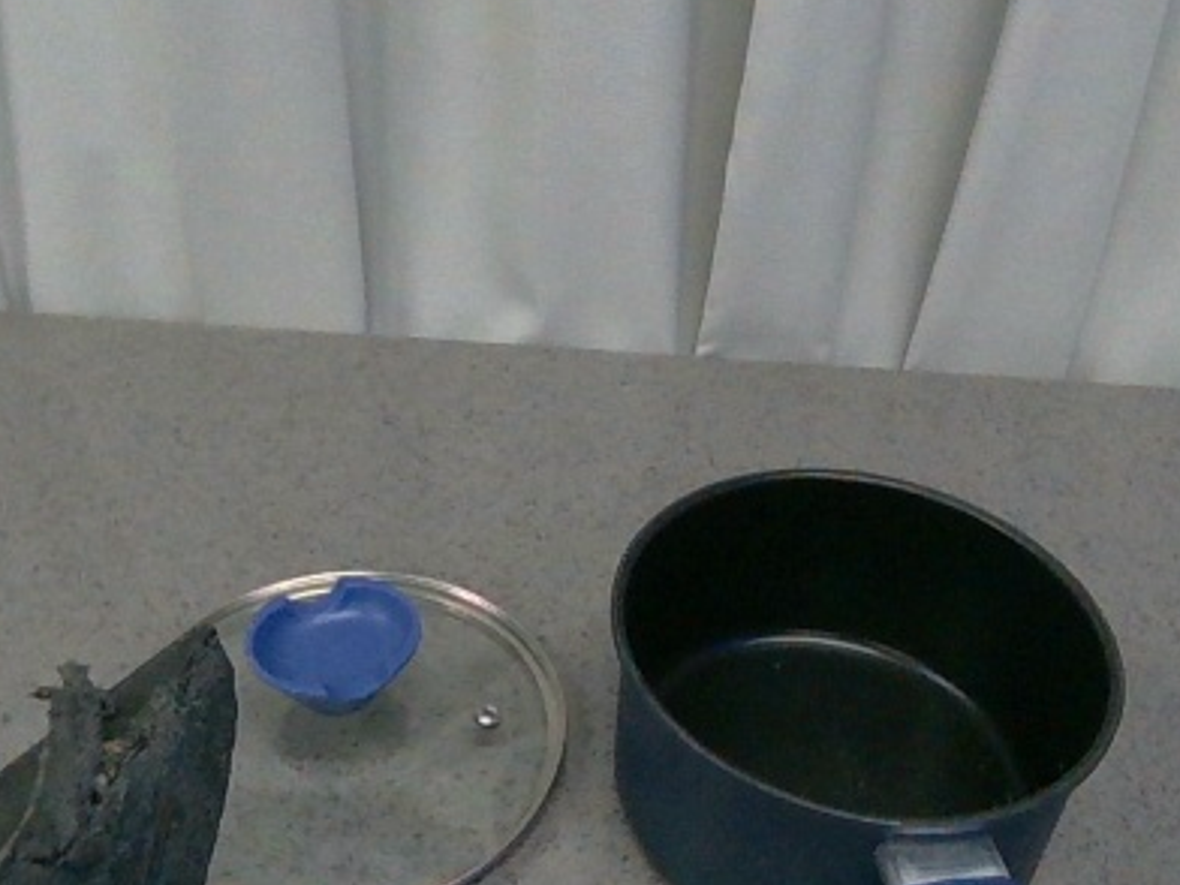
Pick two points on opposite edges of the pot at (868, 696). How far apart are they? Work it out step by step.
Physical span ≈ 13.6 cm
Edges: (647, 852), (1062, 801)
Span in pixels = √((1062 - 647)² + (852 - 801)²) = 418 px
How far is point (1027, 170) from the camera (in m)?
0.64
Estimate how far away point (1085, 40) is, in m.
0.60
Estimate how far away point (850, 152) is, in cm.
64.3
